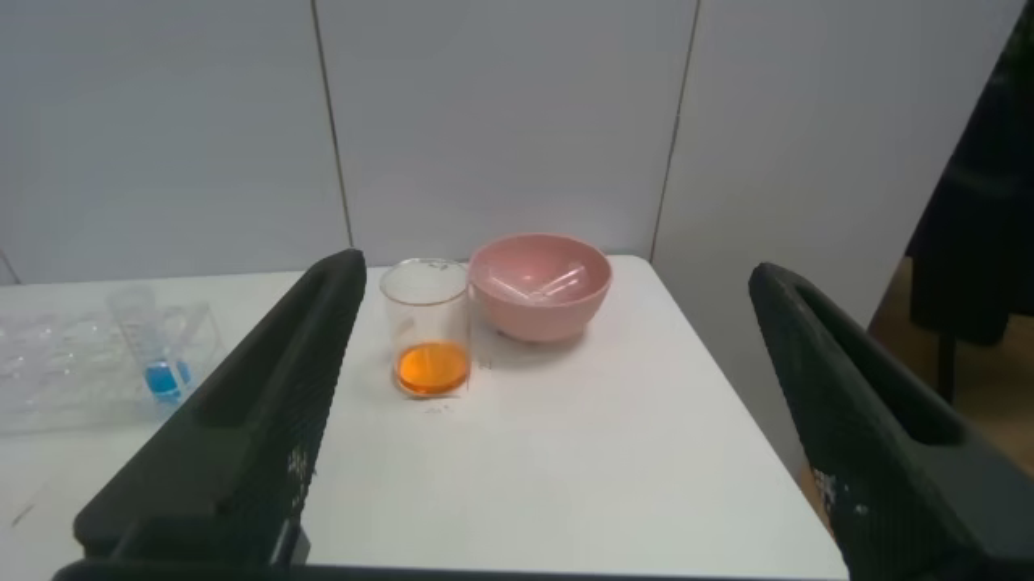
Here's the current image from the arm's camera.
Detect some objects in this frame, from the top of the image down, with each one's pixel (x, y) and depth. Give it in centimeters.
- pink bowl: [535, 288], 60.9 cm
- glass beaker: [427, 307], 43.0 cm
- tube with blue liquid: [134, 310], 40.3 cm

